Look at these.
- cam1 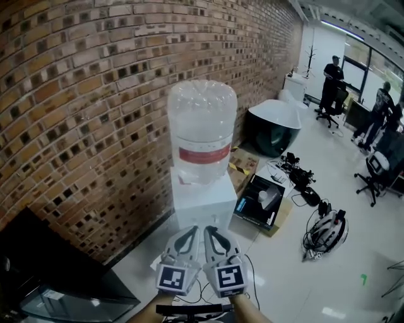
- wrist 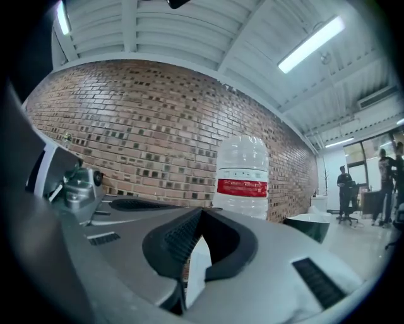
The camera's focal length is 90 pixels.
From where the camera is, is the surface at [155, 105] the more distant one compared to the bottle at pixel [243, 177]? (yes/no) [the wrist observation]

yes

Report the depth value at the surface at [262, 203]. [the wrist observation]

about 29.1 cm

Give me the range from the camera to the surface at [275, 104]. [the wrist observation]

about 164.9 cm

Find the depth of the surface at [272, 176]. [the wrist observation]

about 108.5 cm

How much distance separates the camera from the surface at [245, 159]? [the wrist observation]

about 32.9 cm

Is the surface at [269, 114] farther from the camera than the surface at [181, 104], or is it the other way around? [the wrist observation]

the surface at [269, 114]

